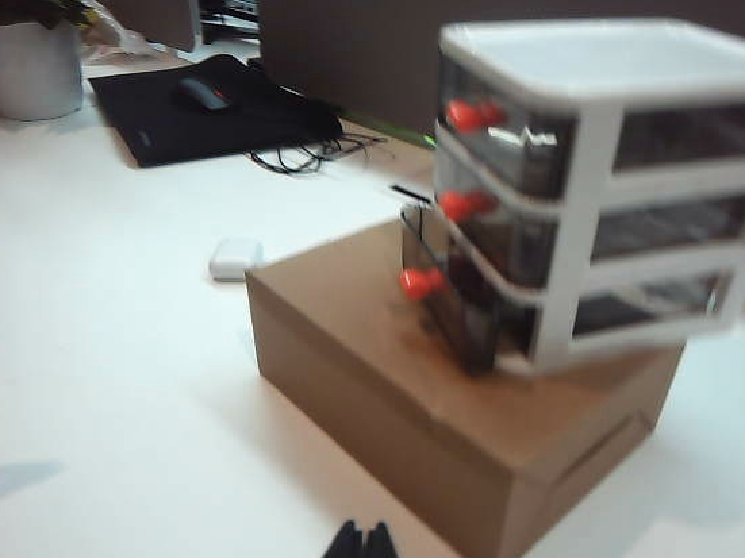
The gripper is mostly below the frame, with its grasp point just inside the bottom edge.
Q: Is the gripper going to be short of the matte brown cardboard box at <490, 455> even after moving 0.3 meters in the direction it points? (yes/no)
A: no
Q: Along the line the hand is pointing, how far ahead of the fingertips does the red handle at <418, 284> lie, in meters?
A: 0.252 meters
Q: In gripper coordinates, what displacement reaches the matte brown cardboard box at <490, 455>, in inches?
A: 1.5 inches right; 5.2 inches down; 6.0 inches forward
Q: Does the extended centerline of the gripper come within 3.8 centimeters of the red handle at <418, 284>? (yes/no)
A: no
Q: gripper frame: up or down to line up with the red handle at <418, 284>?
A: down
